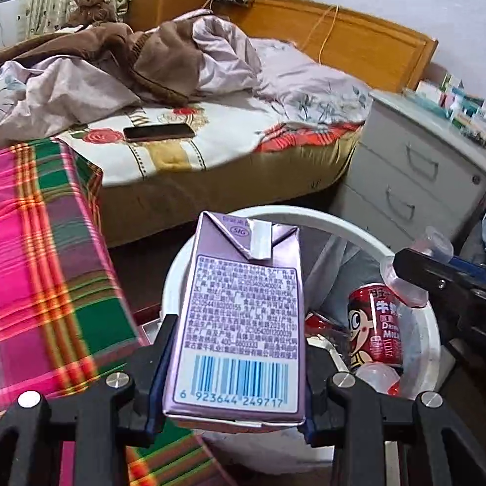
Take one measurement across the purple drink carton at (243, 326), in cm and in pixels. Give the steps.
Physical size: about 3.5 cm
Endpoints: (179, 317), (303, 335)
Apparent size = sqrt((303 - 179)^2 + (335 - 317)^2) = 125 px
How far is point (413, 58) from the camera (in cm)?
78.2
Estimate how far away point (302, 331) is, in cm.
8.3
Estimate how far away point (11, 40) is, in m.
1.46
